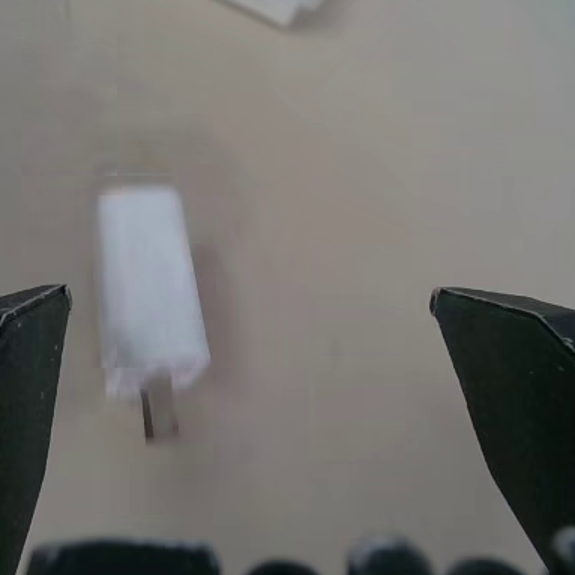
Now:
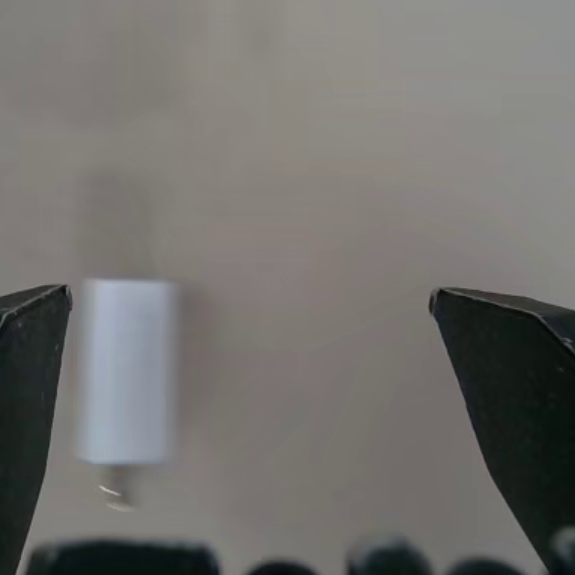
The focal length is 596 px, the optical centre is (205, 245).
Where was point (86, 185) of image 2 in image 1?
[58, 152]
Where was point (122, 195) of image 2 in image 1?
[95, 158]
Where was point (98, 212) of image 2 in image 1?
[74, 174]
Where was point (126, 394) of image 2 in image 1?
[131, 316]
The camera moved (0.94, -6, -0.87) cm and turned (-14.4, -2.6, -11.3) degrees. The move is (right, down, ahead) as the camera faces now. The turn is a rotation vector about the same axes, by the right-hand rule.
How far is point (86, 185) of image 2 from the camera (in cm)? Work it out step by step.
Same point in image 1: (58, 152)
Lens distortion: small
Without the rotation = (58, 152) rotated by (14.4, 2.6, 11.3) degrees = (114, -36)
Shift in y = -36 - 185 = -221 px
Pixels from centre = -36 - 245 = -281 px
Depth = (focal length * move down - pixels from centre * move ahead) / shift = (596 * (-6) - (-281) * (-0.87)) / (-221) = (-3576 - 244.47) / (-221) = -3820.47 / (-221) = 17.3 cm
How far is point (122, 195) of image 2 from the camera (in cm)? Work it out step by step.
Same point in image 1: (95, 158)
Lens distortion: small
Without the rotation = (95, 158) rotated by (14.4, 2.6, 11.3) degrees = (151, -22)
Shift in y = -22 - 195 = -217 px
Pixels from centre = -22 - 245 = -267 px
Depth = (focal length * move down - pixels from centre * move ahead) / shift = (596 * (-6) - (-267) * (-0.87)) / (-217) = (-3576 - 232.29) / (-217) = -3808.29 / (-217) = 17.5 cm
